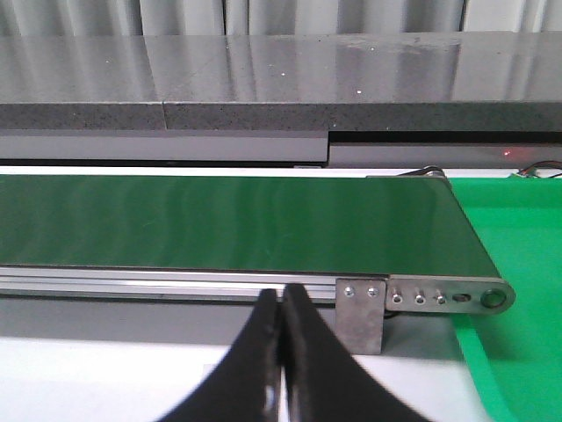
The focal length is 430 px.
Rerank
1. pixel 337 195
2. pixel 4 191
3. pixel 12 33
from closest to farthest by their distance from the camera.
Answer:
1. pixel 337 195
2. pixel 4 191
3. pixel 12 33

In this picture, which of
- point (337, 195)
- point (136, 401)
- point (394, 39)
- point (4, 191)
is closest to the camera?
point (136, 401)

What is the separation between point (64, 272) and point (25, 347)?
7.9cm

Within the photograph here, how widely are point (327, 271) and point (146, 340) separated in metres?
0.157

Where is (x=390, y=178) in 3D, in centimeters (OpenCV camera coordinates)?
(10.1, -2.2, 40.8)

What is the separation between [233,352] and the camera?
0.082m

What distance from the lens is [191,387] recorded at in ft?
0.985

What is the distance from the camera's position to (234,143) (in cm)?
59.8

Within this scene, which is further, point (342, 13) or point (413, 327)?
point (342, 13)

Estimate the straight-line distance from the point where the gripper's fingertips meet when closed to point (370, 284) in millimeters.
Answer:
178

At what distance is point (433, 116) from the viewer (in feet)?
1.784

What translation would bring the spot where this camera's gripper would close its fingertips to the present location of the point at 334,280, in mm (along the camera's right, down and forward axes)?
(33, 21, 173)

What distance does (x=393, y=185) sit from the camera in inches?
15.61

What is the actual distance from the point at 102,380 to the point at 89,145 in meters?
0.406

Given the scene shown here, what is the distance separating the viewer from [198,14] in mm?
1070

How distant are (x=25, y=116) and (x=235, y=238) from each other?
0.434 metres

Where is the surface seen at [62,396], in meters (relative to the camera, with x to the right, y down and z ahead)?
(-0.151, 0.132, 0.295)

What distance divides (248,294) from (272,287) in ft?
0.065

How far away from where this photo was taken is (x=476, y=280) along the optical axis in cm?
27.7

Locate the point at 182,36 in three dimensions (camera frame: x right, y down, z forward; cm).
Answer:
(-25.2, -40.7, 106.7)

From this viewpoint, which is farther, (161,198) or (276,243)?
(161,198)

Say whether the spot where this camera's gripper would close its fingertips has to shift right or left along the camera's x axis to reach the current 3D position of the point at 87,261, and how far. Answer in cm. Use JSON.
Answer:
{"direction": "left", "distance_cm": 14.4}

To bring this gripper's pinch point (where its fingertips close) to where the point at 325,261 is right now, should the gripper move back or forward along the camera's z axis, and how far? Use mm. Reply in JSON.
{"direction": "forward", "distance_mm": 184}

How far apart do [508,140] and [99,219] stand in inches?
19.66

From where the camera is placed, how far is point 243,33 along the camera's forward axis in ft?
3.554

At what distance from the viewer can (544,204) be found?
47.6 centimetres
